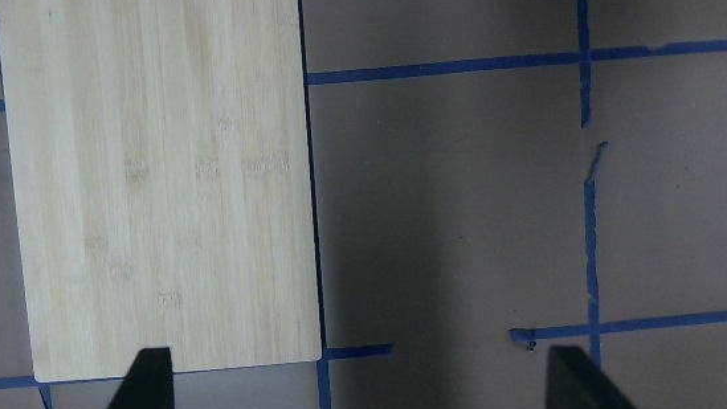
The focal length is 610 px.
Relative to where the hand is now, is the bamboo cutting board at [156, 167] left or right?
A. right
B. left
B
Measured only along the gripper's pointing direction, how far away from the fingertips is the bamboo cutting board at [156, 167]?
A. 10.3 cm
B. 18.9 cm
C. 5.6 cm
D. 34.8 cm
D
